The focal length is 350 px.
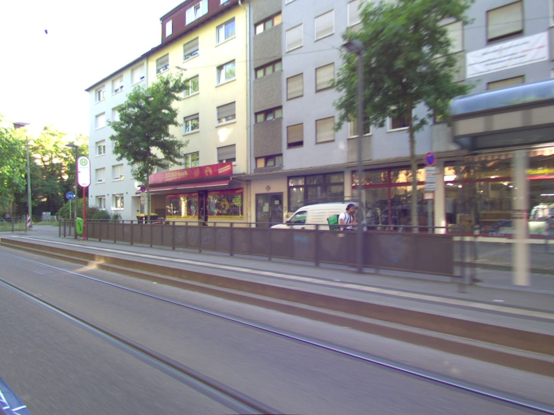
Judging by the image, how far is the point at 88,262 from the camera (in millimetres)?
9650

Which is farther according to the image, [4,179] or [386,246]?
[4,179]

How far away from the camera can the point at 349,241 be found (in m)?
7.36

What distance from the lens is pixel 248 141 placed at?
72.7 feet

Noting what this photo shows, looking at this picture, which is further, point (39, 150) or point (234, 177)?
point (39, 150)

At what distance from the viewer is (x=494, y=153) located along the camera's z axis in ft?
40.4

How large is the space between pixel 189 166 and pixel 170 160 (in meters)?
4.74

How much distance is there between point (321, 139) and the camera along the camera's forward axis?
18.7m

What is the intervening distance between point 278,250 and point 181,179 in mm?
18335

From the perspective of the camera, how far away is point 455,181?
14491 millimetres

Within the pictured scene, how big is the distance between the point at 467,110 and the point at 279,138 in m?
16.0

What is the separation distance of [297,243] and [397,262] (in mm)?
2330

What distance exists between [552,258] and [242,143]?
1690cm

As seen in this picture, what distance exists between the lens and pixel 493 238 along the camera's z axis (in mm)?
13641

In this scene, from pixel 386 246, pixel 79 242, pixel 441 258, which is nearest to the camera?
pixel 441 258

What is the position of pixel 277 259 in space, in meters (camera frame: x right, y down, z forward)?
(0.00, 1.35, 9.14)

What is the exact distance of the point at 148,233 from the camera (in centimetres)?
1242

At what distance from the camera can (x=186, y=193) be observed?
26101 mm

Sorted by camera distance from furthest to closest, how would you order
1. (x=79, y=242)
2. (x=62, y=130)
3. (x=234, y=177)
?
1. (x=62, y=130)
2. (x=234, y=177)
3. (x=79, y=242)

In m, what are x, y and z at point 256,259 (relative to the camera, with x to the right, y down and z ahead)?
(-0.53, 1.32, 9.03)

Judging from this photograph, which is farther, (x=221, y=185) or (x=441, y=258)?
(x=221, y=185)

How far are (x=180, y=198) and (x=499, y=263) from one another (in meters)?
22.5

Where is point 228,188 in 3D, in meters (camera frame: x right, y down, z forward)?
(-3.25, -1.23, 23.10)
